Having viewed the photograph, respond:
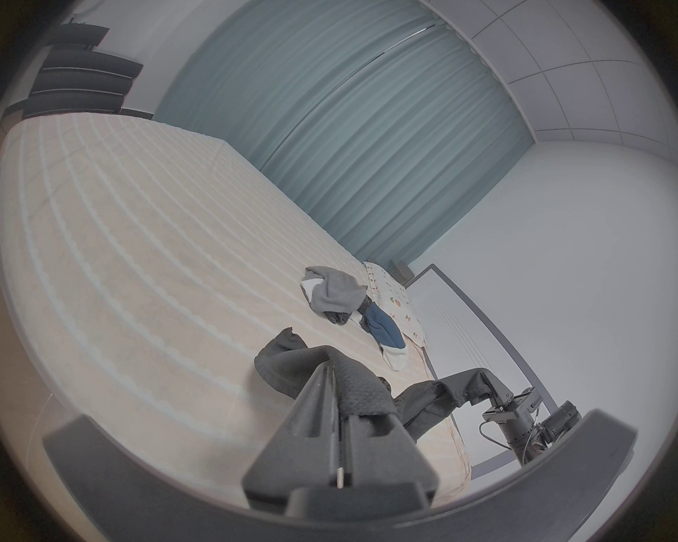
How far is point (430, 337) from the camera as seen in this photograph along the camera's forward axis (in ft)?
3.555

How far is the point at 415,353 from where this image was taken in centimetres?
95.4

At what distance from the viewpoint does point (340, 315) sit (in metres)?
0.591

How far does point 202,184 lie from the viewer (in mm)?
528

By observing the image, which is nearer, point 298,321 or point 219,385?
point 219,385

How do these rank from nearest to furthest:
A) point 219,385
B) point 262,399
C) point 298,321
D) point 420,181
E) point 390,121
point 219,385
point 262,399
point 298,321
point 390,121
point 420,181

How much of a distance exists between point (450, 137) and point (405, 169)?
56.9 centimetres

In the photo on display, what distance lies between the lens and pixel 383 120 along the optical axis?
1276mm

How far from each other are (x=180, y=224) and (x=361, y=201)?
1.461 meters

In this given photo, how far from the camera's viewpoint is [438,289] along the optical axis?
4.284 ft

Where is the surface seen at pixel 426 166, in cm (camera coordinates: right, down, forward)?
(79.7, -94.3, 144.3)

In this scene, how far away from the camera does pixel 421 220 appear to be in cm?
166.8

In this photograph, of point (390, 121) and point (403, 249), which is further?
point (403, 249)

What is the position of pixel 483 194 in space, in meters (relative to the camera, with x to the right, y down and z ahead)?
(1.489, -0.789, 1.521)

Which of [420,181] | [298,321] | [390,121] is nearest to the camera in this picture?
[298,321]

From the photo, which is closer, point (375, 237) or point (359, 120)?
point (359, 120)

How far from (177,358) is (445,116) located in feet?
7.198

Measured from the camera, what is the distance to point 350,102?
3.968 feet

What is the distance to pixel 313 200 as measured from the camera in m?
1.581

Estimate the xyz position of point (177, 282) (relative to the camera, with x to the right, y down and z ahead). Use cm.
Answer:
(-29.7, 2.1, 27.3)

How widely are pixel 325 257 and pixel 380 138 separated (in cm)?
119.6

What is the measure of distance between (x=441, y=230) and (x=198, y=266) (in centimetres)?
196.7

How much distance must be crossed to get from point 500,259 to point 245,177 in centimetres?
169.9
